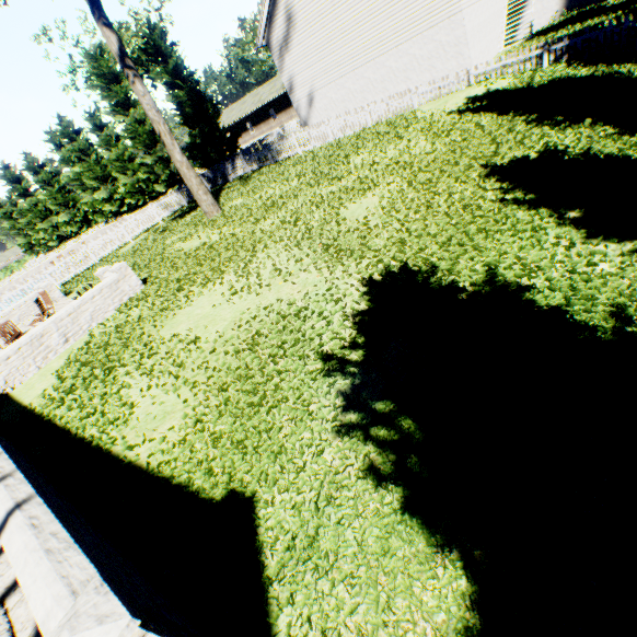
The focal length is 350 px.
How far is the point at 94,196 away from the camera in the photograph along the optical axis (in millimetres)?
40881

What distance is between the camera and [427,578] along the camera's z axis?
2.81 meters

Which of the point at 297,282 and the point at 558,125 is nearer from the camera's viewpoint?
the point at 297,282

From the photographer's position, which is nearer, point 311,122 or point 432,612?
point 432,612

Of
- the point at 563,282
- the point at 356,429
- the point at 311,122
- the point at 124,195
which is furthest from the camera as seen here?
the point at 124,195

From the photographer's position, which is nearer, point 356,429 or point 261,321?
point 356,429

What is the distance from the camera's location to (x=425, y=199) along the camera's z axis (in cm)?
818

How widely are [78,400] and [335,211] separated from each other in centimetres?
742

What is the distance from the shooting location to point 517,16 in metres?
21.2

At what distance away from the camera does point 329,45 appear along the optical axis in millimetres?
18295

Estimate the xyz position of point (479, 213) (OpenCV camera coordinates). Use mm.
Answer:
(3145, -2041, 6783)

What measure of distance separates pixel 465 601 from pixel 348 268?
536 centimetres

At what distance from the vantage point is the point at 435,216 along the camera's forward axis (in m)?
7.38

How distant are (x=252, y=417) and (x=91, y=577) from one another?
2.60 m

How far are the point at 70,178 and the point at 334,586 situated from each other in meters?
54.0

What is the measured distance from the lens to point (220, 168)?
2716cm

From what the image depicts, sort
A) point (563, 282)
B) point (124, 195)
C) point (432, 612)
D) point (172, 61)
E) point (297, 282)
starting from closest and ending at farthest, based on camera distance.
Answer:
point (432, 612)
point (563, 282)
point (297, 282)
point (172, 61)
point (124, 195)

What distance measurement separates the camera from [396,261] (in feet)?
21.4

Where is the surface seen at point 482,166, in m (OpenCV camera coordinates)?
(4.02, -3.73, 8.53)

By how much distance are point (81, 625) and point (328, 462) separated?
8.26 feet

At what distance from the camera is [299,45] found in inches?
750

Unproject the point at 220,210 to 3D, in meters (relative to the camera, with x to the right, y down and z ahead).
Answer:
(-4.75, -5.23, 16.92)

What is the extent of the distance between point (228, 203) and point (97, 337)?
11120 millimetres
